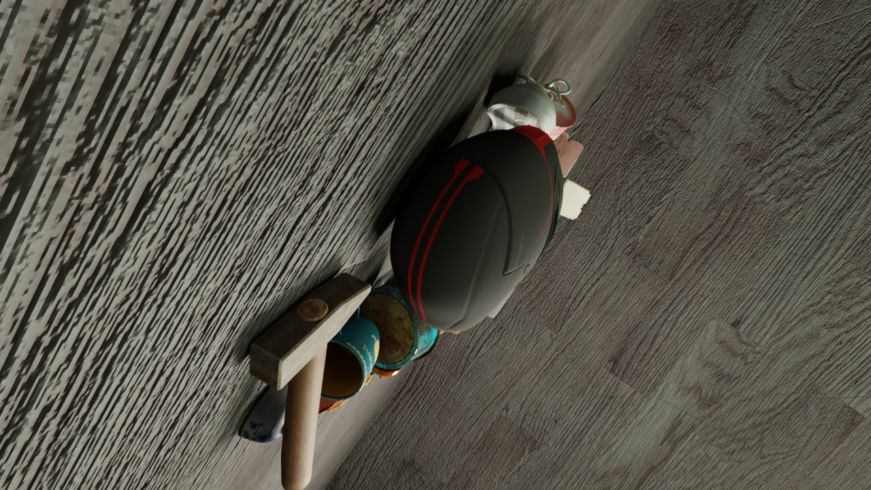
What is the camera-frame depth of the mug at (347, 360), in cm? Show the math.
Edges: (359, 307), (340, 401)
Actual size across the line of sight ~ 12.0 cm
Size in the image = sqrt((359 - 340)**2 + (401 - 307)**2) = 96 px
Focal length ~ 620 px
Depth = focal length * actual size / size in the image = 620 * 12.0 / 96 = 77.5 cm
